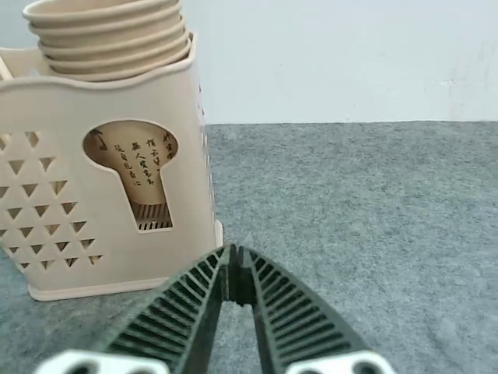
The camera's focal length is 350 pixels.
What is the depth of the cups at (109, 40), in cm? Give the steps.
True size ≈ 6.7 cm
Edges: (39, 40), (188, 40)
Size in pixels = 188 - 39 = 149 px
Distance = focal length · true size / size in pixels = 350 · 6.7 / 149 = 15.7 cm
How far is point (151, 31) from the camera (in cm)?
15.7
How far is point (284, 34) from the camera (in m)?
0.400
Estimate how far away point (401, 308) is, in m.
0.236
